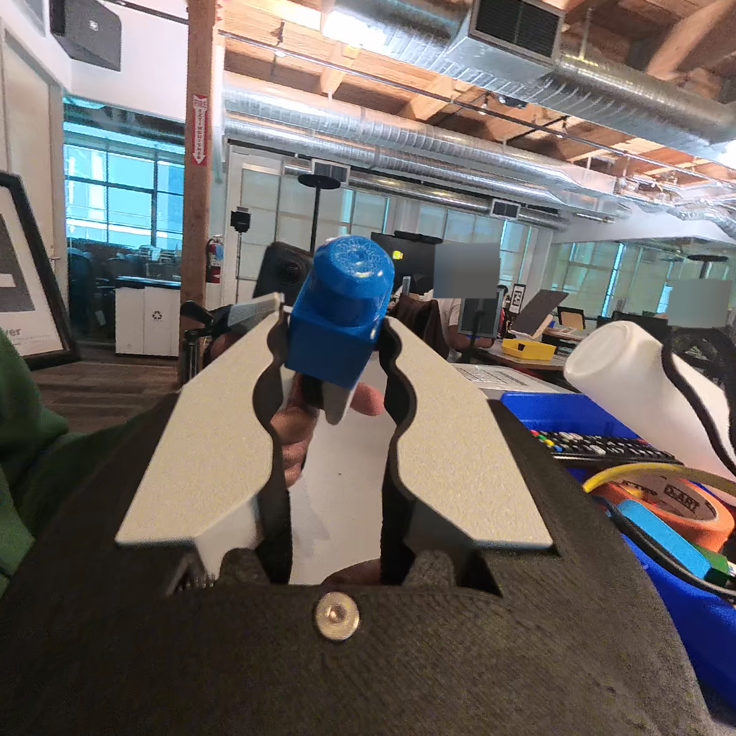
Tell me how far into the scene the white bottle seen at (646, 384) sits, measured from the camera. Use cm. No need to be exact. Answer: 33 centimetres
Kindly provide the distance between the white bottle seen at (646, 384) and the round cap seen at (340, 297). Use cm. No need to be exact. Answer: 32 centimetres
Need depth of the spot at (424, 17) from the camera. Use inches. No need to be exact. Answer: 91 inches
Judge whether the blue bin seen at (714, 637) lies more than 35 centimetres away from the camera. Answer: no
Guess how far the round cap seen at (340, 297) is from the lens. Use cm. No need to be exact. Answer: 12 centimetres
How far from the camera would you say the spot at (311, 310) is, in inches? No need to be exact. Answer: 5 inches
